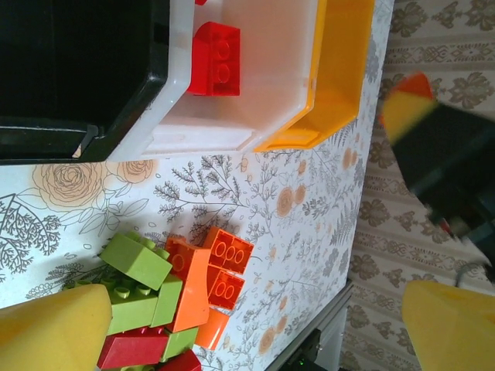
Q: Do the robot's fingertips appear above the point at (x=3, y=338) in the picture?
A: Yes.
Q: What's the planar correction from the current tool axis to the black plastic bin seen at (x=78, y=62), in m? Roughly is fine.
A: Left 0.08 m, up 0.06 m.
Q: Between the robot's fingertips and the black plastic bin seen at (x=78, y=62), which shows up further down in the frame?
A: The robot's fingertips.
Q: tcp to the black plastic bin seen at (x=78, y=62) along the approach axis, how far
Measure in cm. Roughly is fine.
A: Around 8 cm.
